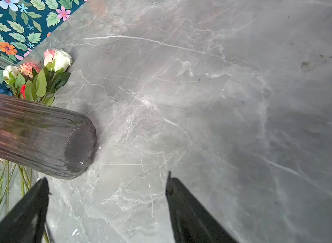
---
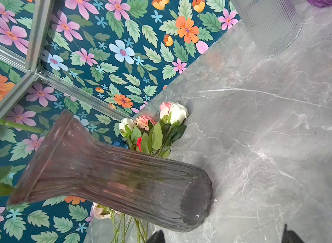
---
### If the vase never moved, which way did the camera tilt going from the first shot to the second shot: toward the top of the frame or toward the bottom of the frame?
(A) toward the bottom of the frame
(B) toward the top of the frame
(B)

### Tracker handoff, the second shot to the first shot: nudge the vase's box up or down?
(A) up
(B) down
(A)

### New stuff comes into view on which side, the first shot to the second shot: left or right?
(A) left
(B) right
(A)

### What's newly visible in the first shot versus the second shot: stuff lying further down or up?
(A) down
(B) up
(A)

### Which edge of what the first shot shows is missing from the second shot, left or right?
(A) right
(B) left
(A)

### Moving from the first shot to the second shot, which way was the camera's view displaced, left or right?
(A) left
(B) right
(A)

